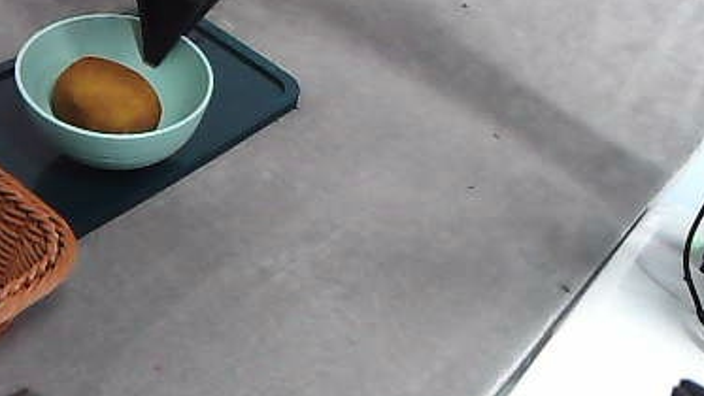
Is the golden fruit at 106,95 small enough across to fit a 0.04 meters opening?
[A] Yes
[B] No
B
